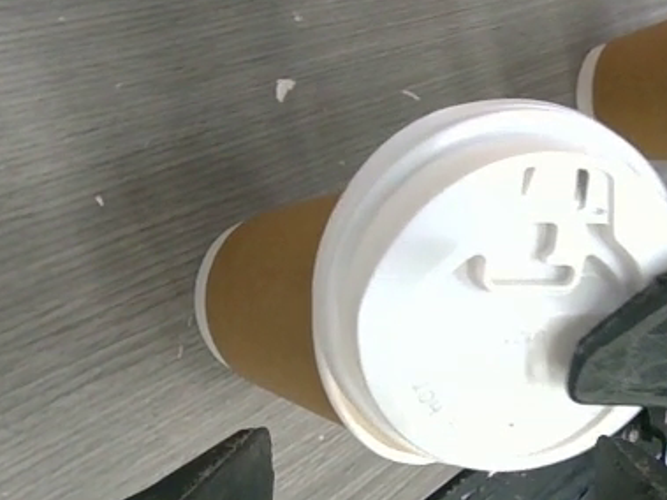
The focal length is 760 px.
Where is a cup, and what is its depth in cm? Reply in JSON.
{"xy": [398, 300], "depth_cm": 15.3}
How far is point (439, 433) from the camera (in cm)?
16.6
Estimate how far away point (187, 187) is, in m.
0.259
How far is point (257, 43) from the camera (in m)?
0.272
